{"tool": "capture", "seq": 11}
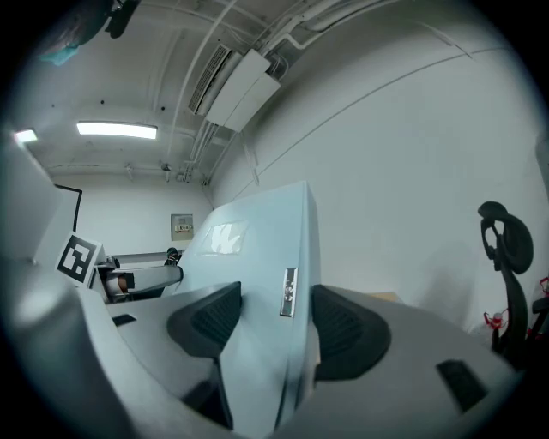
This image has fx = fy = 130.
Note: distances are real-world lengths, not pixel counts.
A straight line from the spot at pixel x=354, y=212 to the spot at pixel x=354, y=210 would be 13 millimetres long.
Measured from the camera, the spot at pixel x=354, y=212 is 806 millimetres away.
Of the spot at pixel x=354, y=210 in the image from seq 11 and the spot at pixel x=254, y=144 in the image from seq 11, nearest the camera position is the spot at pixel x=354, y=210 in the image from seq 11.
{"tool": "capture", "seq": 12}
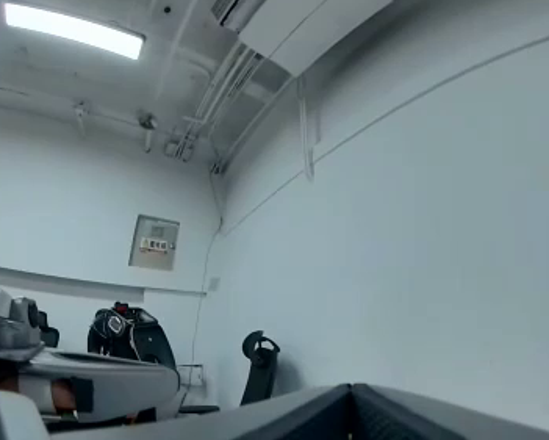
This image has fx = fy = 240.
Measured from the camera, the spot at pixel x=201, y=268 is 2605 millimetres away.
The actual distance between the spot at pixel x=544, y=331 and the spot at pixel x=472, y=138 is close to 687 millimetres.
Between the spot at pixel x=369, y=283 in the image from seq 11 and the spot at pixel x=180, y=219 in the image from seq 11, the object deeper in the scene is the spot at pixel x=180, y=219 in the image from seq 11.
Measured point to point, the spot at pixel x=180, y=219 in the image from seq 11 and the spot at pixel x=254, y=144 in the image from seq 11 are 1972 millimetres apart.
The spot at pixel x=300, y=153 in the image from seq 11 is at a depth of 1115 millimetres.
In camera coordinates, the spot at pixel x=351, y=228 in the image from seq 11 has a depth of 818 millimetres.
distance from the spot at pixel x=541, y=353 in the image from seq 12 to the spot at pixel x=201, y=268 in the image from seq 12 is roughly 2753 millimetres
